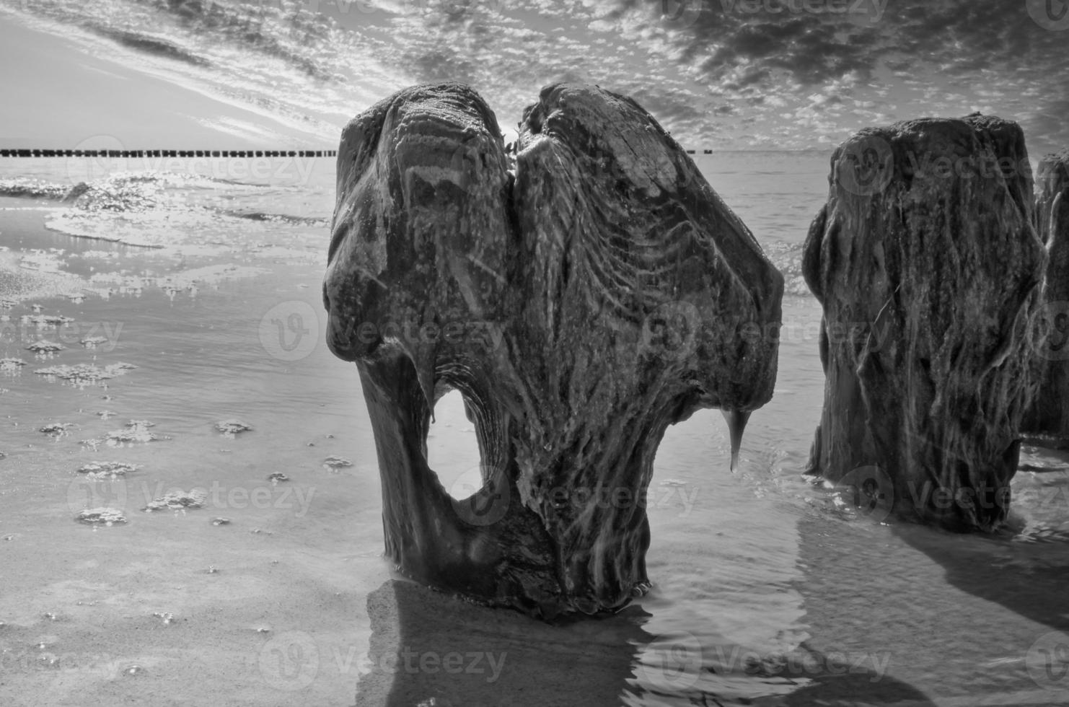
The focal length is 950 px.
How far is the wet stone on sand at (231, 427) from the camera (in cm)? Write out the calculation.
Opposite edges: (215, 428), (252, 428)
Actual size ≈ 16.1 cm
Size in pixels = 252 − 215 = 37 px
Distance from the camera = focal length × actual size / size in pixels = 950 × 16.1 / 37 = 413.4 cm
